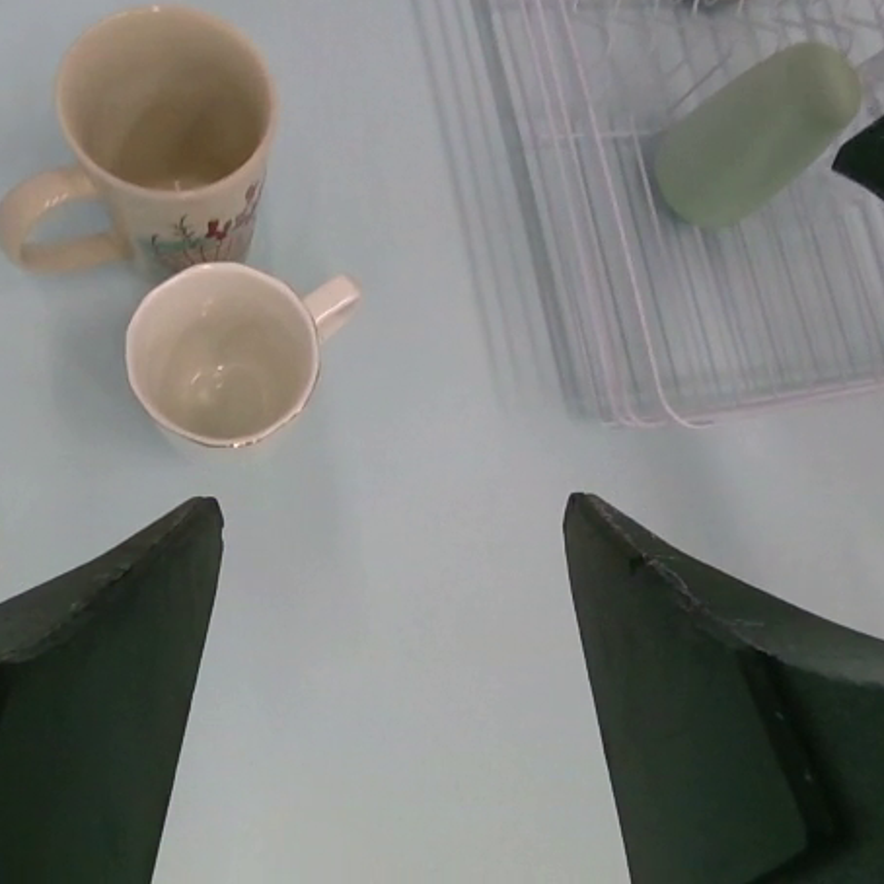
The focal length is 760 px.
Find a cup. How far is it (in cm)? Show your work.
Pixel: (166, 96)
Endpoints: (118, 257), (167, 7)
Span in the image = sqrt((167 - 118)^2 + (257 - 7)^2) = 255 px
Actual span ≈ 12.0 cm
Distance from the camera = focal length * actual span / span in the image = 760 * 12.0 / 255 = 35.8 cm
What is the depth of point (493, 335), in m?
0.48
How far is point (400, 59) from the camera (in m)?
0.51
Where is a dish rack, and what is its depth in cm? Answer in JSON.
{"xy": [569, 55], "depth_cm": 53.8}
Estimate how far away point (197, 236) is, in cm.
35.8
